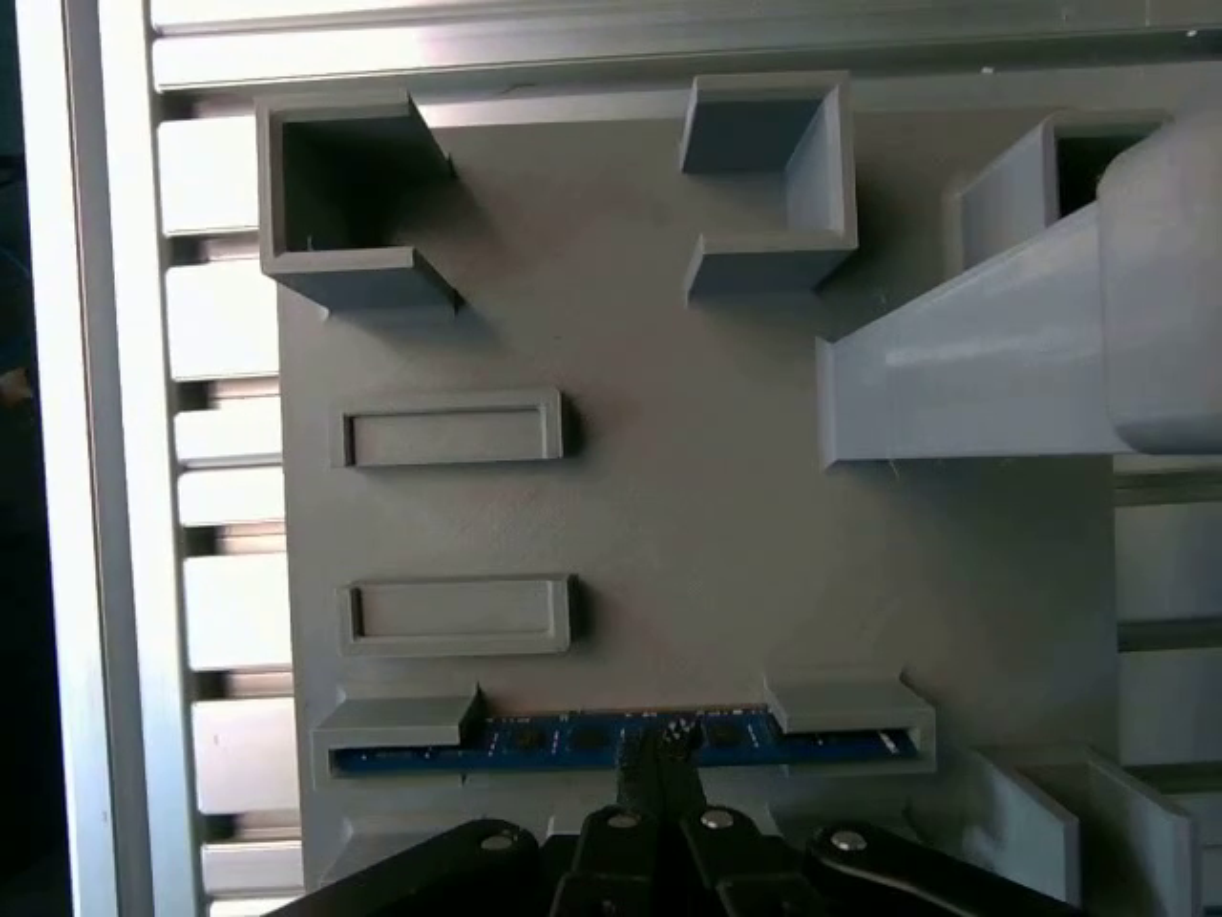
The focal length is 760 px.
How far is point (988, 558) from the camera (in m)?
0.197
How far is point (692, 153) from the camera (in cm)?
18.5
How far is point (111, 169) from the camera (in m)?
0.204
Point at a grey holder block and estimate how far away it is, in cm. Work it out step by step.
Pixel: (516, 616)
Opposite edges: (341, 621), (568, 613)
Apparent span = √((568 − 341)² + (621 − 613)²) = 227 px
Real span ≈ 5.6 cm
Distance = focal length × real span / apparent span = 760 × 5.6 / 227 = 18.7 cm
